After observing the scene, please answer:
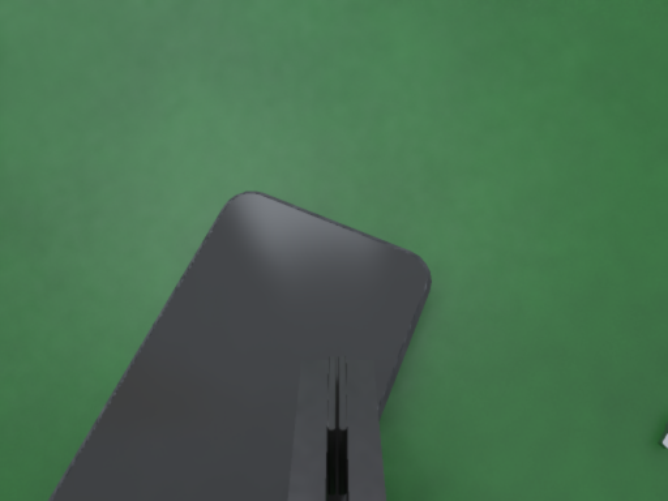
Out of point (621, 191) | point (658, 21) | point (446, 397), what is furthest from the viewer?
point (658, 21)

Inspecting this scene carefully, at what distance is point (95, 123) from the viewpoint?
18.7cm

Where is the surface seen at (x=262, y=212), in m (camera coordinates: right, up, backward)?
(-0.025, 0.013, -0.160)

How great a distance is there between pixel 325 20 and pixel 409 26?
37mm

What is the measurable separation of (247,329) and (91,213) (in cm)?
7.8

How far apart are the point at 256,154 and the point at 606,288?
0.134m

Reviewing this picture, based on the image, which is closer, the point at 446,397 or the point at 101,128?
the point at 446,397

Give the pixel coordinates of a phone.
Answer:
[247,356]

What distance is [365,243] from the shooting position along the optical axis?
15.5 centimetres

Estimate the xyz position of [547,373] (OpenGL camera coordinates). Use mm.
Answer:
(67, -39, -146)

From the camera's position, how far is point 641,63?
0.190 metres

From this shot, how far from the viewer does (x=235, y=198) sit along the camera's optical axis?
163mm

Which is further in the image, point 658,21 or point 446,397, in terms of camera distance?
point 658,21

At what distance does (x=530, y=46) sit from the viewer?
0.640 feet

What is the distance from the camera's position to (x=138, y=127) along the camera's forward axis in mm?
185

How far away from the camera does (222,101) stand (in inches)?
7.44

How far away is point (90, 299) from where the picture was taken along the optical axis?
159mm

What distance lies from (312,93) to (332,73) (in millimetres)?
13
